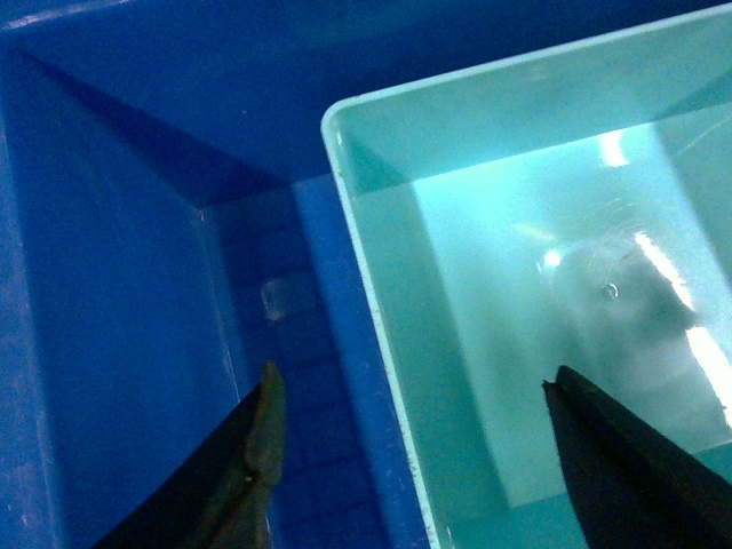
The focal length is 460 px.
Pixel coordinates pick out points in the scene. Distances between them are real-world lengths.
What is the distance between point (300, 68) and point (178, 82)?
0.181 feet

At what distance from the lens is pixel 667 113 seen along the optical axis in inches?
12.47

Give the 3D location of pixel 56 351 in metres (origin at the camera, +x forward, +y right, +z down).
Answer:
(0.149, -0.104, 0.021)

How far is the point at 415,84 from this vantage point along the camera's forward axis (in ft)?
0.676

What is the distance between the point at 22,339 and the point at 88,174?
0.300 ft

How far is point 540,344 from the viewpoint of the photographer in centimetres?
30.0

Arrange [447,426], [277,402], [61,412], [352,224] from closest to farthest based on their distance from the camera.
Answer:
[277,402] → [61,412] → [352,224] → [447,426]

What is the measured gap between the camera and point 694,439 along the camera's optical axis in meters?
0.288

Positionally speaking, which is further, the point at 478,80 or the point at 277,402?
the point at 478,80

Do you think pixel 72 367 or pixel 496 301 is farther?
pixel 496 301

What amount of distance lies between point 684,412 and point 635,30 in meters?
0.226

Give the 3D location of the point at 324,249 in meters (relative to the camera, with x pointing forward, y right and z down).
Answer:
(0.311, -0.035, -0.024)

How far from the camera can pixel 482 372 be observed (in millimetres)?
295

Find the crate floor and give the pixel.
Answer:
(138,229)

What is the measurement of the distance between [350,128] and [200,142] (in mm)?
89

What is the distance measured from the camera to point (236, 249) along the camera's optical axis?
31.2 centimetres

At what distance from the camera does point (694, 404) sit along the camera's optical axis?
28.9 cm

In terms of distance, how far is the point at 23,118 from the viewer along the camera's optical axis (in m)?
0.172
